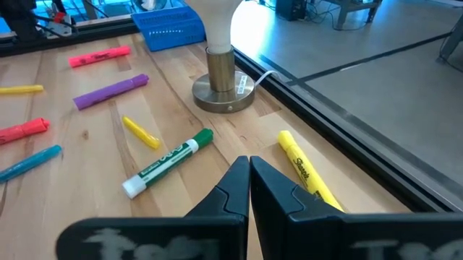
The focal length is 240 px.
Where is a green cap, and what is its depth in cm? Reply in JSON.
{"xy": [203, 137], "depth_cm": 29.0}
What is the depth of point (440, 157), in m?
1.396
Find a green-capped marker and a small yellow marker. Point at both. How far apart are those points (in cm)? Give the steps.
Green-capped marker: pixel (135, 184), depth ≈ 23.9 cm
Small yellow marker: pixel (17, 89), depth ≈ 39.9 cm
Gap across the image ≈ 29.5 cm
Depth gap = 39.9 - 23.9 = 16.0 cm
Total distance = sqrt(gap across the image^2 + depth gap^2) = sqrt(29.5^2 + 16.0^2) = 33.6 cm
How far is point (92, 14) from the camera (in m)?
1.511
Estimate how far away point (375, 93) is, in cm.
191.1
